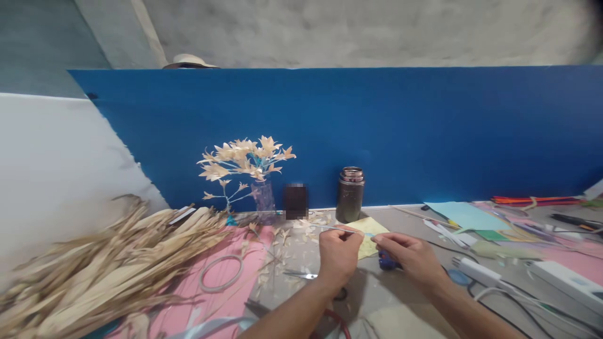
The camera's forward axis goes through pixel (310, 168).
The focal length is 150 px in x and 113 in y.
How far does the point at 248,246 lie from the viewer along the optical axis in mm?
414

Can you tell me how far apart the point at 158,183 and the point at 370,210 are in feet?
2.52

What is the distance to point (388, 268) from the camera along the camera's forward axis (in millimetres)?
342

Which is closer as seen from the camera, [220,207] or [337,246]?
[337,246]

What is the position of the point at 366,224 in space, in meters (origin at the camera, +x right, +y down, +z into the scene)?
(0.185, 0.244, 0.491)

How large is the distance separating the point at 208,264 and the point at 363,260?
0.38 m

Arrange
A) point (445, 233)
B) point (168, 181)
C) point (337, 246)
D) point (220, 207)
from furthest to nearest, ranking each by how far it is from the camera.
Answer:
point (220, 207) → point (168, 181) → point (445, 233) → point (337, 246)

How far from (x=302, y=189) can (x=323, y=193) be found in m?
0.14

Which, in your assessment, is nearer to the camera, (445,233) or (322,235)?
(322,235)

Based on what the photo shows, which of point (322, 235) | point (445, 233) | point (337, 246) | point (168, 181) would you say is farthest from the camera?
point (168, 181)

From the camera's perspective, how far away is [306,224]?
262 mm

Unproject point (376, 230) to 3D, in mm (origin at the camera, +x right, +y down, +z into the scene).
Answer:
(205, 253, 458)

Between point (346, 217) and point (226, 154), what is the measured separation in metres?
0.43

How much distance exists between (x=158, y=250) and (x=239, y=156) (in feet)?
1.07

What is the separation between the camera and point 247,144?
38.1 cm

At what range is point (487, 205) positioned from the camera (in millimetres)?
587

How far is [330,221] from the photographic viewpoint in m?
0.52

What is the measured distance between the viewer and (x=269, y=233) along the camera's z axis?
0.46m

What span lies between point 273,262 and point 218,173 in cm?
32.0

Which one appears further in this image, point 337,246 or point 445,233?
point 445,233

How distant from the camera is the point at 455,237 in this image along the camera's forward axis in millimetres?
437

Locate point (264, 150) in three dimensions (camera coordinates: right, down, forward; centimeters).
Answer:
(-10.8, -5.6, 35.5)

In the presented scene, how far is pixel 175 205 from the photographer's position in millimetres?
546
